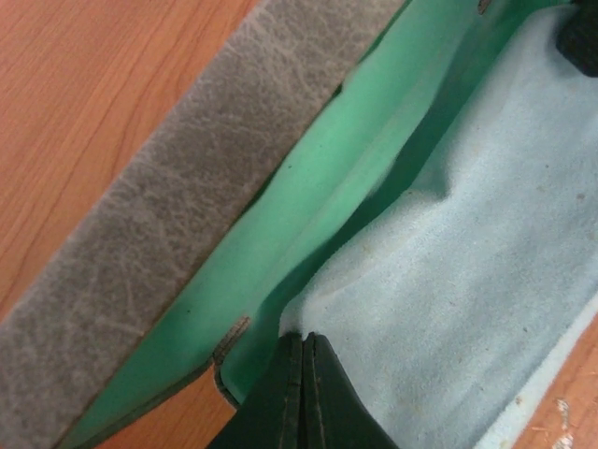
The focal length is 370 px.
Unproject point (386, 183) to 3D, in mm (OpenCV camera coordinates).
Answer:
(27, -12, 108)

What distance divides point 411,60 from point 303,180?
49 millimetres

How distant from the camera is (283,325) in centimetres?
9.8

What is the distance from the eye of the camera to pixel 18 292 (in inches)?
5.73

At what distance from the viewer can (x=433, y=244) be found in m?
0.105

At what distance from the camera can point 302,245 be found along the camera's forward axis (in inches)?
4.08

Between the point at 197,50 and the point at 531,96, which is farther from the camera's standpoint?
the point at 197,50

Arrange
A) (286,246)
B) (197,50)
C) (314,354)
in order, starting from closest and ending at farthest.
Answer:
1. (314,354)
2. (286,246)
3. (197,50)

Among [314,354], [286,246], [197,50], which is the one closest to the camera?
[314,354]

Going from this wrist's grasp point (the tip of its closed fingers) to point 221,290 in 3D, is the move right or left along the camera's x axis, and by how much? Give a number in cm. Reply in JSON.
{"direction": "left", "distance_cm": 2.1}

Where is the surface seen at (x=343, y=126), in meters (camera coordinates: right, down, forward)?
(0.013, -0.028, 0.103)

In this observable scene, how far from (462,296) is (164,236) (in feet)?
0.279

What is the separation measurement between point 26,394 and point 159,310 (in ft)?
0.062

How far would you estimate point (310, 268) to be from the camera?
105 mm

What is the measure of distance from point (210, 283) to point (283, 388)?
0.039 meters

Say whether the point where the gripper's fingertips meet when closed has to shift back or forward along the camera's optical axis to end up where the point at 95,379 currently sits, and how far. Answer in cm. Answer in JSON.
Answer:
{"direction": "back", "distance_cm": 5.1}

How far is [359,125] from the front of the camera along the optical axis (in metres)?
0.105

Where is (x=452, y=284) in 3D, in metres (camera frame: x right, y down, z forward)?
(0.044, 0.017, 0.102)

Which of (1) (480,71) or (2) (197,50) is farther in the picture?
(2) (197,50)

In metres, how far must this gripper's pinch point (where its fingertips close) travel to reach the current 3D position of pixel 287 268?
0.024

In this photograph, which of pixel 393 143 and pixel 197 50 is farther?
pixel 197 50

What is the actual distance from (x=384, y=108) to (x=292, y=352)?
7.2cm

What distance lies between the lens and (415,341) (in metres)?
0.099

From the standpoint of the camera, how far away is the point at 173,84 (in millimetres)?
157

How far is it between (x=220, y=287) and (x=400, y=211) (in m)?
0.055

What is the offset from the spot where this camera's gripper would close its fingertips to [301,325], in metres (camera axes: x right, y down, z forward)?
(0.000, -0.008, 0.003)

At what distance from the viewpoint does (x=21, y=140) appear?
0.547ft
